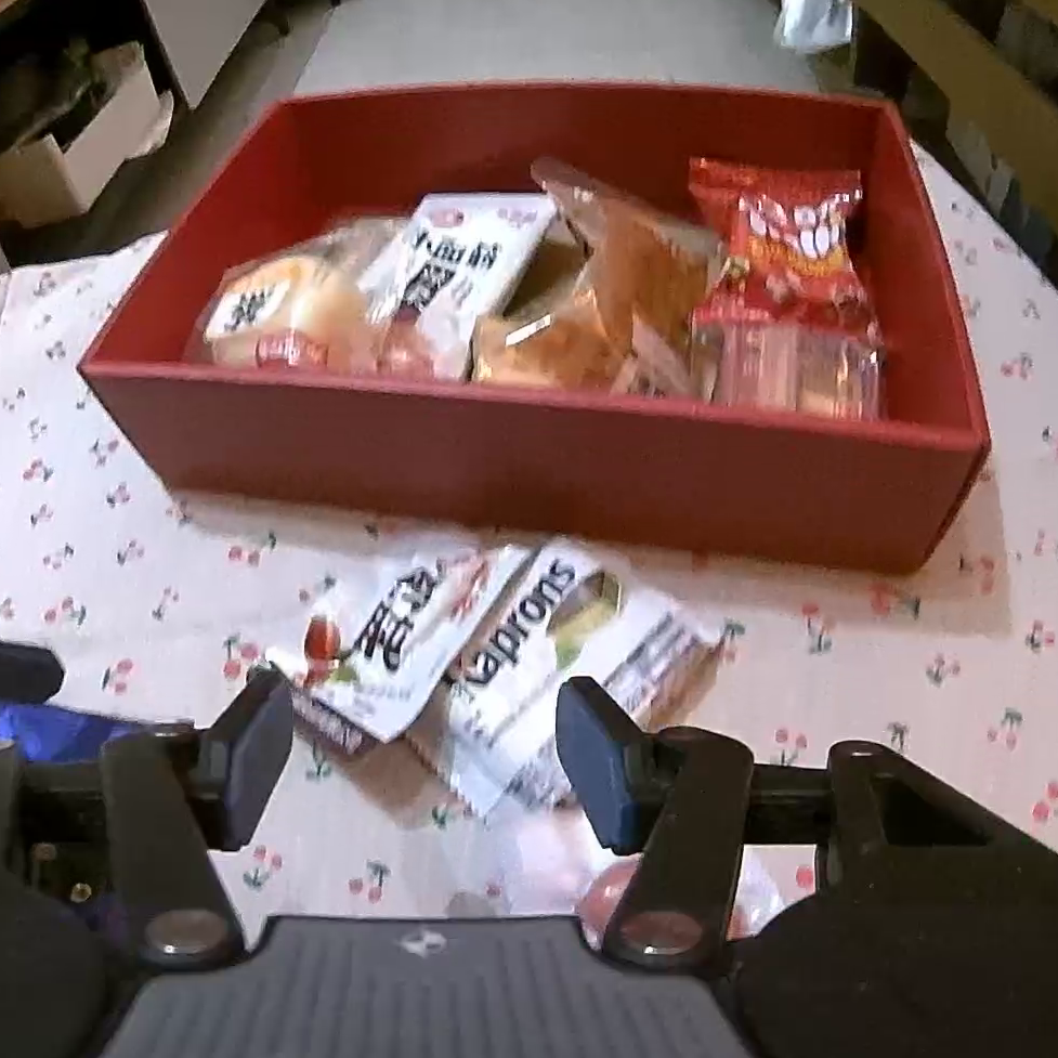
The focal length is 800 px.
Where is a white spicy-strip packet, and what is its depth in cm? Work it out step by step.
Location: (574, 615)
Opposite edges: (469, 805), (642, 585)
Apparent span = √((642 − 469)² + (805 − 585)²) = 280 px
Actual span ≈ 8.1 cm
Depth = focal length × actual span ÷ apparent span = 800 × 8.1 ÷ 280 = 23.1 cm
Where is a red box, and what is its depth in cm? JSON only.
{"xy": [525, 459], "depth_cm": 23.0}
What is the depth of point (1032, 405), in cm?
24.7
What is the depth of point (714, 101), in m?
0.290
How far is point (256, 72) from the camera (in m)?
1.297
